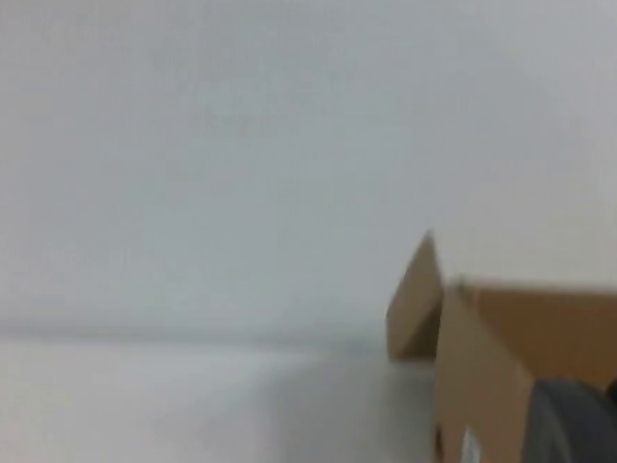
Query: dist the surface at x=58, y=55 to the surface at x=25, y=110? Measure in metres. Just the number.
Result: 0.055
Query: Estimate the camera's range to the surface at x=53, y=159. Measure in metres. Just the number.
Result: 0.731
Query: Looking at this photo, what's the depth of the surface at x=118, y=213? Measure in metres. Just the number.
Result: 0.752
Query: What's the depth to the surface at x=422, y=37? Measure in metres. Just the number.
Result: 0.723
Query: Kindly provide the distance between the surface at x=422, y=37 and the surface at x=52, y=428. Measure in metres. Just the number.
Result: 0.429
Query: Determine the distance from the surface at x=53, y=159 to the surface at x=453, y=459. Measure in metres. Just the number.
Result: 0.422
